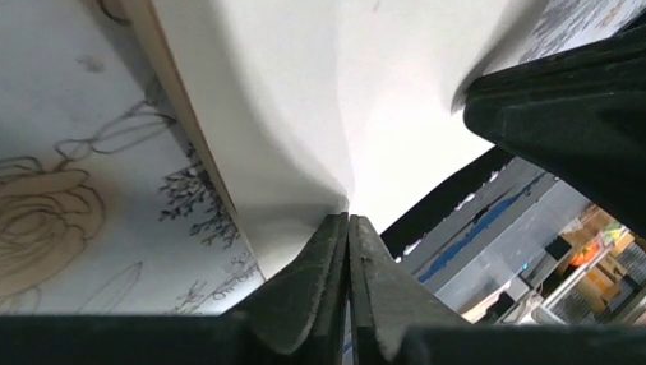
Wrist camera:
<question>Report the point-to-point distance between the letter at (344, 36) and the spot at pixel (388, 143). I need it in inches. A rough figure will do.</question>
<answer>2</answer>
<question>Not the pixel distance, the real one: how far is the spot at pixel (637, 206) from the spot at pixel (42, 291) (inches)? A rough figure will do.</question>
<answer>5</answer>
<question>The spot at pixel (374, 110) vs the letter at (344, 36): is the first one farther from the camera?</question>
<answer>Yes.</answer>
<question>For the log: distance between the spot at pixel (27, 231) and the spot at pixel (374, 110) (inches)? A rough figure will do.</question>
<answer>3</answer>
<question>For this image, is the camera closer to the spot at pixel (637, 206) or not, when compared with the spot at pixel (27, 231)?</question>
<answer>No.</answer>
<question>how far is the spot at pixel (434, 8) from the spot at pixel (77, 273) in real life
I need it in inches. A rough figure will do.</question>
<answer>3</answer>
